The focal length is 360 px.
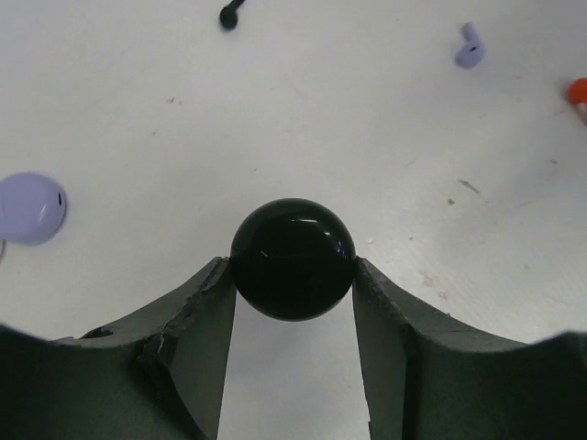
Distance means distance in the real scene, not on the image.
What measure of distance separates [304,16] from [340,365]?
0.807 ft

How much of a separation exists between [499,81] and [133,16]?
0.907ft

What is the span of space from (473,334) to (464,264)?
0.17 metres

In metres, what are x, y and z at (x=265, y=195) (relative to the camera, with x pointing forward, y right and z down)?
(0.243, -0.019, -0.019)

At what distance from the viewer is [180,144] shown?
0.26 m

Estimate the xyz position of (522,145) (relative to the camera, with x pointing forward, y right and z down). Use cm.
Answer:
(23.5, 15.1, -5.2)

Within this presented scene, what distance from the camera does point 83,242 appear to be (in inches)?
9.80

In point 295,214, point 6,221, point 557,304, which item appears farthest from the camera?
point 6,221

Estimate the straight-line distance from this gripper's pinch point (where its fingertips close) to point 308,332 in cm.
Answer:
9.2

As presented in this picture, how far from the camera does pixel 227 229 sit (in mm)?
242

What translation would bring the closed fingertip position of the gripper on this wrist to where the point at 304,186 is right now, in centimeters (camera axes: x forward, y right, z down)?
(9.3, 0.7, -4.3)

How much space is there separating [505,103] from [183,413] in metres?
0.26

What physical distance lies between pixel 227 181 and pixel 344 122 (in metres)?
0.09

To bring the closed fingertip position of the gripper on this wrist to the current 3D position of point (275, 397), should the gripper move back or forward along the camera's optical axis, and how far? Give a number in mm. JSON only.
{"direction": "forward", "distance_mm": 71}

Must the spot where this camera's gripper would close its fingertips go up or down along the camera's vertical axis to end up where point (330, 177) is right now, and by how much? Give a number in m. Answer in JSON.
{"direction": "up", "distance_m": 0.049}

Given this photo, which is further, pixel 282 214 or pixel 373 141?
pixel 373 141

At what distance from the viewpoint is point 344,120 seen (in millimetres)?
248

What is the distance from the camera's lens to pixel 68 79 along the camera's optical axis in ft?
0.90

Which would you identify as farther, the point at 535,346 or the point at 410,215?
the point at 410,215

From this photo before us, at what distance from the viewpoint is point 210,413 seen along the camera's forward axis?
10.5cm

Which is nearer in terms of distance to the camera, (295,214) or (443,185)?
(295,214)

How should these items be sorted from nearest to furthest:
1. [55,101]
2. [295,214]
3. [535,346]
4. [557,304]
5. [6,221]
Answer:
[535,346]
[295,214]
[557,304]
[6,221]
[55,101]

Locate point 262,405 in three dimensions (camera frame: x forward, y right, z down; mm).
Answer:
(220, -19, 112)

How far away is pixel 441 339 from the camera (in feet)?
0.22

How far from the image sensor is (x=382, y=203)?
9.29 inches

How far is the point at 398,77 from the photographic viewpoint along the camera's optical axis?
0.25 m

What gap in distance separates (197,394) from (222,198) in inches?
6.58
